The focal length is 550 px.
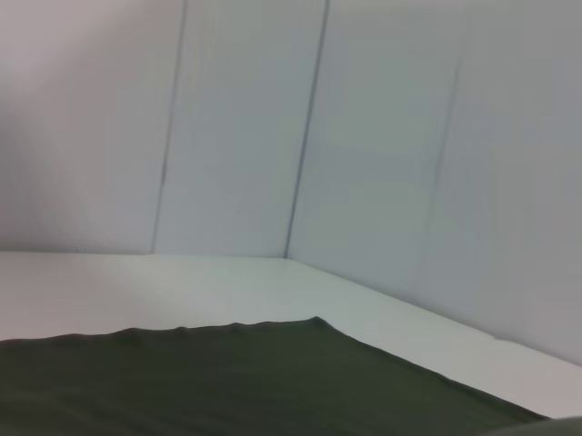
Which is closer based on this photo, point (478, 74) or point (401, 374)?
point (401, 374)

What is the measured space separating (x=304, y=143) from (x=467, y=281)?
0.53m

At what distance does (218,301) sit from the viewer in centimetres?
89.2

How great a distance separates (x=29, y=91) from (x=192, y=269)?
1.385 feet

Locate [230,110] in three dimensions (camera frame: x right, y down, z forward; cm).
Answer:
(-11.7, -24.0, 119.5)

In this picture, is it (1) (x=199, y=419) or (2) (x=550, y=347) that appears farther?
(2) (x=550, y=347)

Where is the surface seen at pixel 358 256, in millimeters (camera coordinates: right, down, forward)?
(170, 82, 1274)

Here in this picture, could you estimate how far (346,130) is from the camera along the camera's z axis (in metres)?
1.31

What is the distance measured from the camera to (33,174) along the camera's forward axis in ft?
3.17

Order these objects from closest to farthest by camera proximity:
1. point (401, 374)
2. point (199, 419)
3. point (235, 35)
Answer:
point (199, 419)
point (401, 374)
point (235, 35)

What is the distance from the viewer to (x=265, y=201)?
4.391 ft

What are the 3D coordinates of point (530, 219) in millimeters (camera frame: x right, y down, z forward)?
(433, -3, 986)

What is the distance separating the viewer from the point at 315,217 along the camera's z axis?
1378mm

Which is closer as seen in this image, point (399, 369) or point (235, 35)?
point (399, 369)

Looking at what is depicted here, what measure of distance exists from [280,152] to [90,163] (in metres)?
0.47

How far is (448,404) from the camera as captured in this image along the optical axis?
604 mm

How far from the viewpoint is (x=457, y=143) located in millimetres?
1100

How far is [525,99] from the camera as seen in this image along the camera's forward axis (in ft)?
3.29

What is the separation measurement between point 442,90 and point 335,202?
1.181ft

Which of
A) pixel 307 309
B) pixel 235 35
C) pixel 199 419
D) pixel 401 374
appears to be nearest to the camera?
pixel 199 419

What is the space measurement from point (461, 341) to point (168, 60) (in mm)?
741

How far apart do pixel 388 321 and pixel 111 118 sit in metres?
0.62

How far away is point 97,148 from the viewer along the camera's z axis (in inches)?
40.35
